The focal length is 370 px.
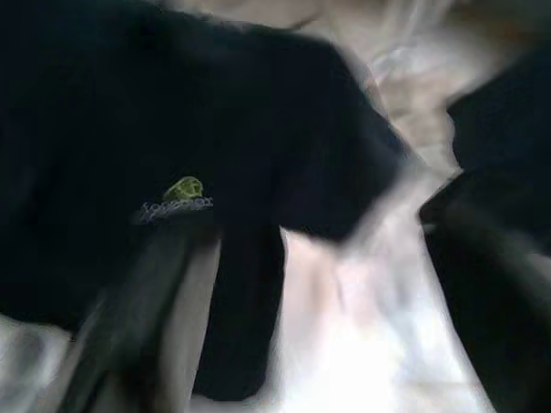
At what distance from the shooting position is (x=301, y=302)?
79.8 cm

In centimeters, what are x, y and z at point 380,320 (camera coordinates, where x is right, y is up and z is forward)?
(22.8, -24.7, 79.4)

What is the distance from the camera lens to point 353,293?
817 mm

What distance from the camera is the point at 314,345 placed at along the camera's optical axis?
758 mm

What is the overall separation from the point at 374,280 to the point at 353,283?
50 millimetres

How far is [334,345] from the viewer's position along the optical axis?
0.762 meters

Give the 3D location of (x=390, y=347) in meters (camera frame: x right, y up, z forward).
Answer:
(0.242, -0.295, 0.770)

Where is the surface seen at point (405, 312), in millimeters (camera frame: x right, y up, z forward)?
(288, -233, 808)

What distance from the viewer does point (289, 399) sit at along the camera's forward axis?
0.700 meters

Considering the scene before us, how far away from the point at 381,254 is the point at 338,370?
0.924ft

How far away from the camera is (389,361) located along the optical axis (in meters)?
0.757

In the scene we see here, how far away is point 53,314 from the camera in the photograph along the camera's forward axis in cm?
19.7

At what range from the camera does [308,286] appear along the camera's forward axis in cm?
81.6

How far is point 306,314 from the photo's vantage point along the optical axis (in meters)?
0.786
